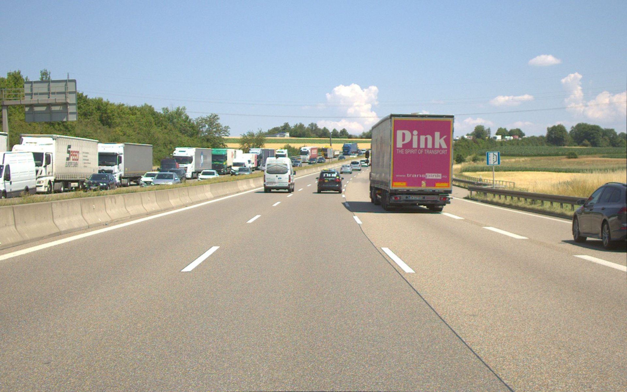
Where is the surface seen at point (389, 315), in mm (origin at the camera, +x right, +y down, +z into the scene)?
(861, 1345, 12279)

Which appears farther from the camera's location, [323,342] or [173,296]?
[173,296]

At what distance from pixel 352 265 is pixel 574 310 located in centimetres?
633

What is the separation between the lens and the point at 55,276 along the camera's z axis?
16346mm

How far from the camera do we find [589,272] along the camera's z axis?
1852 cm

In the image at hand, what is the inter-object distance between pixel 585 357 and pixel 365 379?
2301 mm

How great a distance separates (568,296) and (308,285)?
351 cm

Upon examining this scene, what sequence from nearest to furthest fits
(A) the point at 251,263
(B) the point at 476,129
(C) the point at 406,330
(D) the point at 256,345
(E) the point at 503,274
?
1. (D) the point at 256,345
2. (C) the point at 406,330
3. (E) the point at 503,274
4. (A) the point at 251,263
5. (B) the point at 476,129

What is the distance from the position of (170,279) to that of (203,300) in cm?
266

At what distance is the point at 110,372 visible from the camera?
8.71 meters

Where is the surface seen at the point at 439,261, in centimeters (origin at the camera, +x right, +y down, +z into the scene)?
(231, 125, 2022)

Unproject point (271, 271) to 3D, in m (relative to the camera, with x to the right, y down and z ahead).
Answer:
(-0.64, 1.25, 17.69)

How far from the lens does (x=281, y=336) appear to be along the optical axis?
34.7 feet

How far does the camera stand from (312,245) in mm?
24483

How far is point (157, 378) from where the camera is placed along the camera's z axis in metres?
8.41

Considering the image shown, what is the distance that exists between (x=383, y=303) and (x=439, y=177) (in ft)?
101

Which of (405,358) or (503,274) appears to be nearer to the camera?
(405,358)

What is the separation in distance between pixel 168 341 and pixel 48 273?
721 centimetres

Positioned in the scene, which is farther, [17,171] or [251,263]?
[17,171]

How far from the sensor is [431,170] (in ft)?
145

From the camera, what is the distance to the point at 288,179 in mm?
78633

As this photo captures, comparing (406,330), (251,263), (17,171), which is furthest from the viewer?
(17,171)

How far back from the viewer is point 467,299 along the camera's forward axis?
14184 mm
